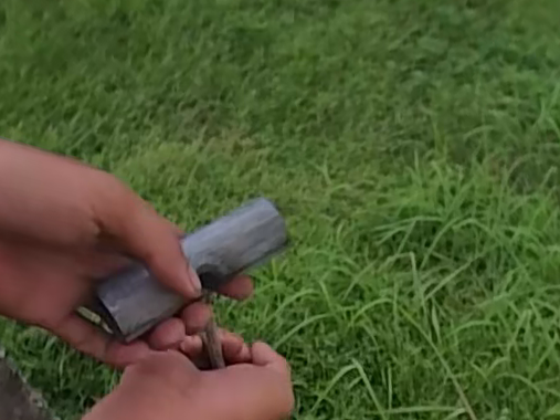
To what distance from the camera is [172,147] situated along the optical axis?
264.6 centimetres

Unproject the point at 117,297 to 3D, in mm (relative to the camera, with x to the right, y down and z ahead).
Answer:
(-75, 41, 324)

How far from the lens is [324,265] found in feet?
9.014

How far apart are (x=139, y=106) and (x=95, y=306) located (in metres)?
2.165

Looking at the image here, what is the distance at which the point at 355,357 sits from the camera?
2.496 m

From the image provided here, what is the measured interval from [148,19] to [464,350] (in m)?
1.680

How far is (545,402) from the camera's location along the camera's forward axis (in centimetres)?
257.5

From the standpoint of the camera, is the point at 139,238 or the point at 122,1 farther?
the point at 122,1

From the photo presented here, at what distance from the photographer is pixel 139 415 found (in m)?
0.337

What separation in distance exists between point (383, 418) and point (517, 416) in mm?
539

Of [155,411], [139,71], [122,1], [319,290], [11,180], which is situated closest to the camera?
[11,180]

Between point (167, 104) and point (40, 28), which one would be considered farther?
point (167, 104)

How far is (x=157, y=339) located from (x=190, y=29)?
209.4 centimetres

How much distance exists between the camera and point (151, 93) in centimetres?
237.6

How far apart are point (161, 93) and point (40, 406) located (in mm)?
1717

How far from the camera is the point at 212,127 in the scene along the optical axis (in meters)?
2.759

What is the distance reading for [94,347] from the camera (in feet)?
1.110

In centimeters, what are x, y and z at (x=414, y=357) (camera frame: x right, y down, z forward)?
(50.0, 54.7, 257.6)

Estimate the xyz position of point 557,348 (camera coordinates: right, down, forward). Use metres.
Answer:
(1.091, 0.545, 2.728)

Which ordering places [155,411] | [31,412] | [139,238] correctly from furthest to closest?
[31,412] → [155,411] → [139,238]

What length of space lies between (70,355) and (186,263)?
6.895ft

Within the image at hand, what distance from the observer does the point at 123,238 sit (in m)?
0.303

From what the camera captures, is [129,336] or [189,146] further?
[189,146]
